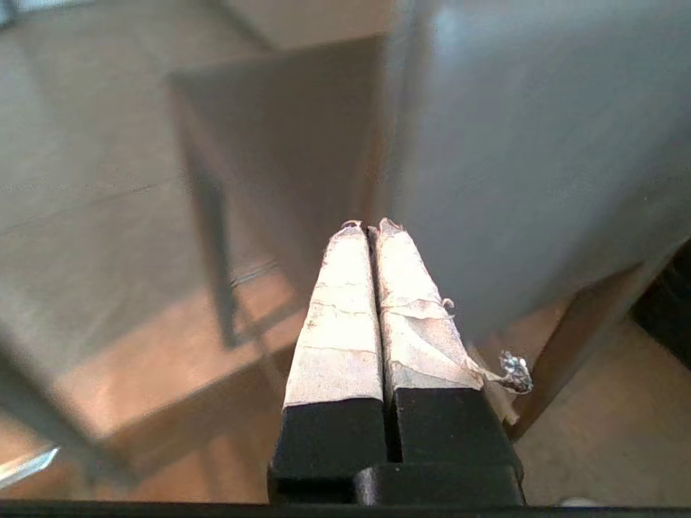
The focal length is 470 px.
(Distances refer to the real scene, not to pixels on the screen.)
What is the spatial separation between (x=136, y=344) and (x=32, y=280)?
30.3cm

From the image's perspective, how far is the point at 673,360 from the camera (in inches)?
41.02

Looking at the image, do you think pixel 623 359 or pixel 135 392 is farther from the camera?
pixel 623 359

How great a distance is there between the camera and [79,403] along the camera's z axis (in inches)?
32.76

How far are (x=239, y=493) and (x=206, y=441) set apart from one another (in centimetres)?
10.8

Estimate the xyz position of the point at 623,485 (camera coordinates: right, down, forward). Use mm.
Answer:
(501, 410, 855)

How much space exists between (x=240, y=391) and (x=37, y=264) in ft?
1.87

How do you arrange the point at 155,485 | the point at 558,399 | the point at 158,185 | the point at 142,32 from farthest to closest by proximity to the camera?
1. the point at 142,32
2. the point at 158,185
3. the point at 558,399
4. the point at 155,485

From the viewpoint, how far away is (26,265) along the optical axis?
1.02 m

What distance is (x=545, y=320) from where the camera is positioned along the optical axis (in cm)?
109.6

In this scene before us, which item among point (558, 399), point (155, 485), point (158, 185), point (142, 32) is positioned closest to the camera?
point (155, 485)

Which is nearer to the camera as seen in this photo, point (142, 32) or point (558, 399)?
point (558, 399)

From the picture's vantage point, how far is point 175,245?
1119 millimetres

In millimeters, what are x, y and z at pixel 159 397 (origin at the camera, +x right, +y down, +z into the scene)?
(-346, 258, 858)

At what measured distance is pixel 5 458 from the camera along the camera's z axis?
2.474 ft

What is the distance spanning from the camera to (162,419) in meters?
0.83

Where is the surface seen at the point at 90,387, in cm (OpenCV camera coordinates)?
(-47.7, 24.0, 85.3)

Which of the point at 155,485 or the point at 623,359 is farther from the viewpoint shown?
the point at 623,359

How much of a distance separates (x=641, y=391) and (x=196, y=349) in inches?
36.43

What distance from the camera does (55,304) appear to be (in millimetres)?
964

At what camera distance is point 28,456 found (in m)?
0.78

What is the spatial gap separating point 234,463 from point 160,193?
0.75m

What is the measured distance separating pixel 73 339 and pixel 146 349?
0.15m
